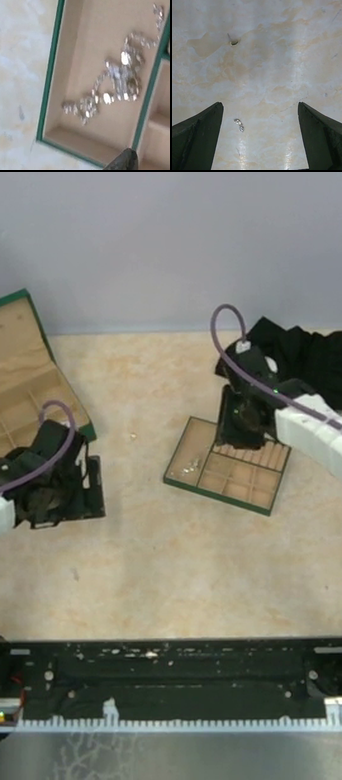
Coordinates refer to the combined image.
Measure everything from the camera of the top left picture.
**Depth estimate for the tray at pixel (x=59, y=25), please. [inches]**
approx. 9.0 in

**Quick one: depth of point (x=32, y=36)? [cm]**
approx. 26.8 cm

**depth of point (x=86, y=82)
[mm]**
approx. 253 mm

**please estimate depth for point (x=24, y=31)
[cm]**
approx. 27.1 cm

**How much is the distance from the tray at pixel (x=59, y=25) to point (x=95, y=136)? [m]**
approx. 0.081 m

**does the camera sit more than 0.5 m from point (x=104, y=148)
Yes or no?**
no

